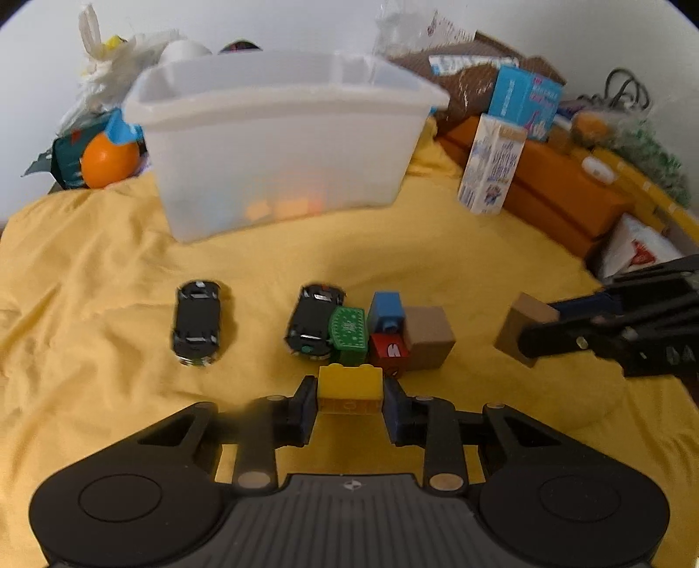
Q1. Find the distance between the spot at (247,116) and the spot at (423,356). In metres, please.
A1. 0.198 metres.

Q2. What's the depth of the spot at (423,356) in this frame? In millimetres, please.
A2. 190 millimetres.

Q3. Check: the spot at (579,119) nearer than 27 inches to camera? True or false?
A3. True.

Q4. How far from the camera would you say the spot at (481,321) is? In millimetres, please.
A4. 233 millimetres.

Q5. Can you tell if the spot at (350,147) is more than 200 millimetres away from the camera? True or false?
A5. True.

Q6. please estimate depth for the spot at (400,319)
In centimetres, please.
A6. 19.0 centimetres.

